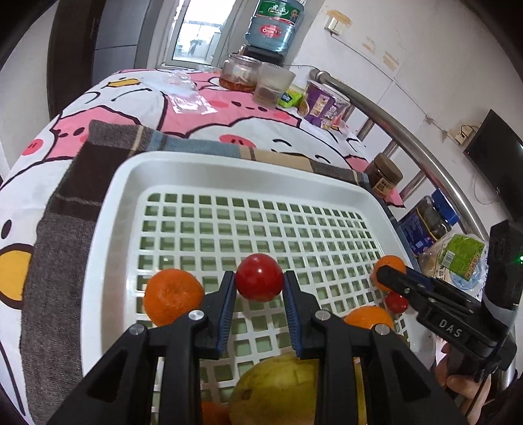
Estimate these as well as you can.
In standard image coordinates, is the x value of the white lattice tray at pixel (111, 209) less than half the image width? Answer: yes
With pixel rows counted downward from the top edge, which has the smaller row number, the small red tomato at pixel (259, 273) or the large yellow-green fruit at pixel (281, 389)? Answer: the small red tomato
